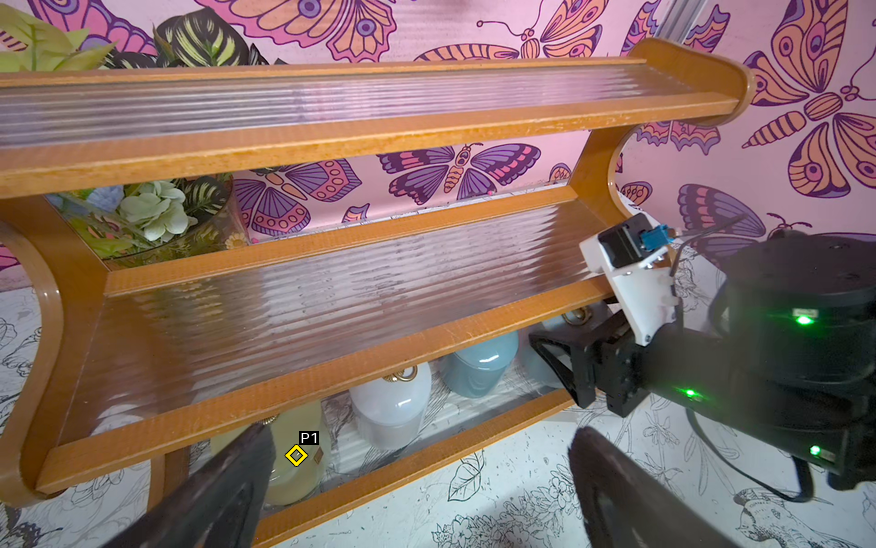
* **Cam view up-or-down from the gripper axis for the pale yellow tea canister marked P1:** down
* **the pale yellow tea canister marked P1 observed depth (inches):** 9
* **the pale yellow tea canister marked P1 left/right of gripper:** left
